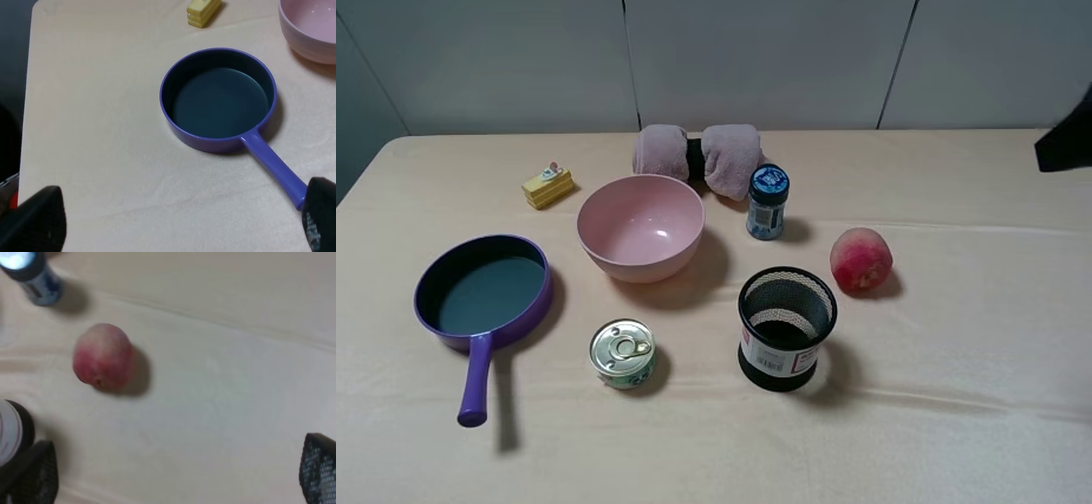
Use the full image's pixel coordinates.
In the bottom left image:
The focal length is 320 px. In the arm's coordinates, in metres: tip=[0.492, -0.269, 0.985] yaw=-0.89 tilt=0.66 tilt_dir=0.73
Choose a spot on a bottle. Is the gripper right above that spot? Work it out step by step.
Bottle: at (31, 276)
Spot straight below the gripper: (179, 464)
Gap right in the picture ≈ -0.154 m
Gap up in the picture ≈ 0.197 m
Picture right, in the arm's axes = (cos(yaw), sin(yaw)) = (cos(-0.89), sin(-0.89)) = (0.629, -0.777)
Picture up, in the arm's axes = (-sin(yaw), cos(yaw)) = (0.777, 0.629)
Move = gap right × picture right + gap up × picture up = -0.154 × (0.629, -0.777) + 0.197 × (0.777, 0.629) = (0.056, 0.244) m
New position = tip + move = (0.492, -0.269) + (0.056, 0.244) = (0.548, -0.025) m
Length of the move = √(0.056² + 0.244²) = 0.250 m
Lined up (within 0.02 m)? 0.250 ≥ 0.02, so no
